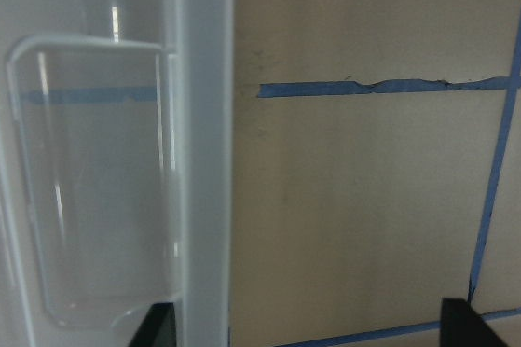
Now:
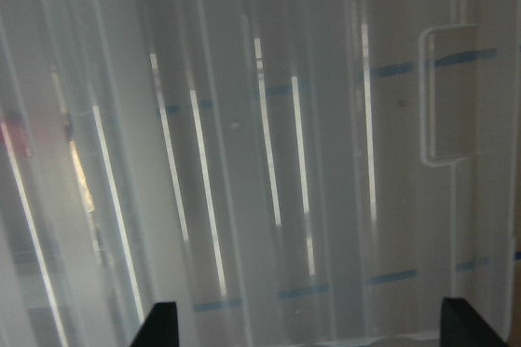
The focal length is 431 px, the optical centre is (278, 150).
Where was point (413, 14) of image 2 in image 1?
[348, 17]
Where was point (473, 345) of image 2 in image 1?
on the gripper
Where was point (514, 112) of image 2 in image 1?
[448, 163]
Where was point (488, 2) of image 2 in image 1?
[443, 19]
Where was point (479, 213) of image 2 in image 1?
[388, 279]
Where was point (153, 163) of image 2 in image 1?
out of view
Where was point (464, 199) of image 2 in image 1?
[374, 262]
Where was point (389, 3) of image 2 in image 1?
out of view
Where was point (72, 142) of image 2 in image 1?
out of view
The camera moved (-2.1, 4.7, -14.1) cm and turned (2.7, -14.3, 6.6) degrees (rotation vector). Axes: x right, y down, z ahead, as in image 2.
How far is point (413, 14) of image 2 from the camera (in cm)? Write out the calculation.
In image 1: (348, 17)
Lens distortion: small
Without the rotation = (348, 17) rotated by (-2.7, 14.3, -6.6) degrees = (447, 16)
Shift in x = 447 − 413 = 34 px
Pixels from centre = 447 − 278 = 169 px
Depth = (focal length × move right − pixels from centre × move ahead) ÷ shift = (431 × (-2.1) − 169 × (-14.1)) ÷ 34 = (-905.1 − (-2382.9)) ÷ 34 = 1477.8 ÷ 34 = 43.5 cm
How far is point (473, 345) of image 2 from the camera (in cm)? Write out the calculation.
In image 1: it moves with the camera, so can't triangulate
Estimated depth ≈ 12.2 cm
